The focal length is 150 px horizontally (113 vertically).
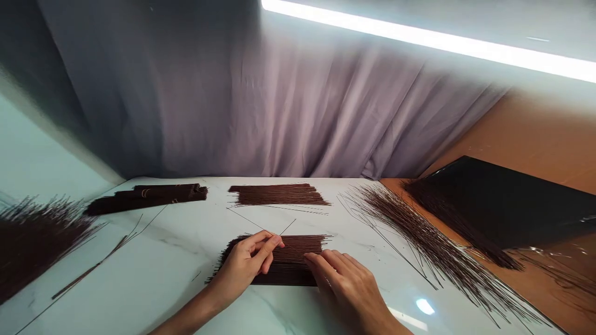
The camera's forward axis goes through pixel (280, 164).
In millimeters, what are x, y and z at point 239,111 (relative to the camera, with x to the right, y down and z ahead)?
(-118, -203, 417)

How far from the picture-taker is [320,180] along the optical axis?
608mm

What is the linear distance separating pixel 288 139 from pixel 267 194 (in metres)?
0.270

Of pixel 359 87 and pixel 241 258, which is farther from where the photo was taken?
pixel 359 87

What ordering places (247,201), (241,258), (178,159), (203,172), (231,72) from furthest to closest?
(203,172), (178,159), (247,201), (231,72), (241,258)

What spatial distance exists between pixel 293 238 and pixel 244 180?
344 millimetres

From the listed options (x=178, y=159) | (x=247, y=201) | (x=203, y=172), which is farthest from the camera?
(x=203, y=172)

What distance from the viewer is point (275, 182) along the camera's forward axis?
1.905ft

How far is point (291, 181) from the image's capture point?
1.939 ft

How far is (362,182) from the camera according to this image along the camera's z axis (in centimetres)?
59.6

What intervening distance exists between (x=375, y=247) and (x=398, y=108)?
493mm

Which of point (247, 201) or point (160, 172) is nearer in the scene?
point (247, 201)

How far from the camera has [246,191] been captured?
0.517 m

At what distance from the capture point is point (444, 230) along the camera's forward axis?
378 mm

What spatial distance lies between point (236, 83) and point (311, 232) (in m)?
0.544

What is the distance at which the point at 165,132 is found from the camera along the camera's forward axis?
45.5 centimetres

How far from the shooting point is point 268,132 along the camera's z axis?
0.468 m

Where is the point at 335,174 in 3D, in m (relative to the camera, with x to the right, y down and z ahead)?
(0.241, 0.057, 0.637)

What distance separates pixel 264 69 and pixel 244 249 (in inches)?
19.64

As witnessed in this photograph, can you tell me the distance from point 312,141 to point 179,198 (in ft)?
1.685

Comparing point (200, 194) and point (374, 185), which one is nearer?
point (200, 194)

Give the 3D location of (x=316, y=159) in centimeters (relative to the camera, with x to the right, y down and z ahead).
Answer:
(15.5, -2.6, 61.5)

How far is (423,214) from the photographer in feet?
1.377
